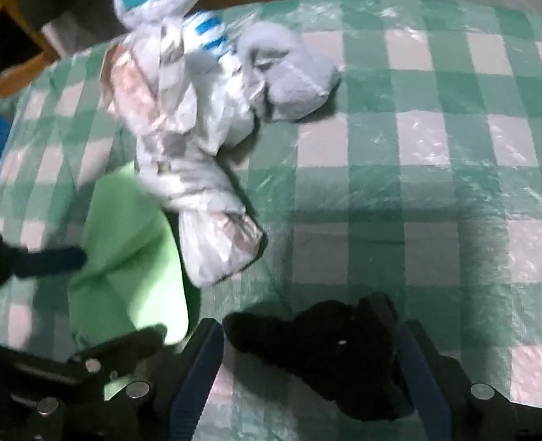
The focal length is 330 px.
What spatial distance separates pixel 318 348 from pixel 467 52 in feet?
0.69

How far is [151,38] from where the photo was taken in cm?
14.0

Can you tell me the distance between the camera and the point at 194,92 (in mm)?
151

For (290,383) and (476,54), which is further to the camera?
(476,54)

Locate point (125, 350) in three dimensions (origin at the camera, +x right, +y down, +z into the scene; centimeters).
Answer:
(-7.1, 5.9, 13.7)

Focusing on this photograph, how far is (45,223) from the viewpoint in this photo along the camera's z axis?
0.735 feet

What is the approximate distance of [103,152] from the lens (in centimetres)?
23.2

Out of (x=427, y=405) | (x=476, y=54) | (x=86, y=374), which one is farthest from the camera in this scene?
(x=476, y=54)

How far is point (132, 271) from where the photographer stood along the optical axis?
0.604ft

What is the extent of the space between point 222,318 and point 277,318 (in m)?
0.04

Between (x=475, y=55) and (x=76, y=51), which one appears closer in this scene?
(x=475, y=55)

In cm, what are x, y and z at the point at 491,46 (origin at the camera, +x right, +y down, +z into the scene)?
(14.9, -12.8, 16.9)

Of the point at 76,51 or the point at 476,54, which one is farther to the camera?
the point at 76,51

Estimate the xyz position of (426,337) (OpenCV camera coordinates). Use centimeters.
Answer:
(4.9, 3.7, 9.1)

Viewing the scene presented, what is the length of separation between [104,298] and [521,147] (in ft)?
0.92

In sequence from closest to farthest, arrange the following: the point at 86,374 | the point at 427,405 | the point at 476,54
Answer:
the point at 427,405
the point at 86,374
the point at 476,54

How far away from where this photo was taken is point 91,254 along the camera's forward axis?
0.20 metres

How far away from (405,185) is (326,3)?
0.489 feet

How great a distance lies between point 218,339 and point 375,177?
12.2 centimetres

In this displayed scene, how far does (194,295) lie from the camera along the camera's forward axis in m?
0.18

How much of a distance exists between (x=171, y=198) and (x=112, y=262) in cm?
6.7

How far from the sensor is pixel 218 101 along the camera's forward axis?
0.540 ft

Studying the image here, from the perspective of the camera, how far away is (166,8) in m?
0.38
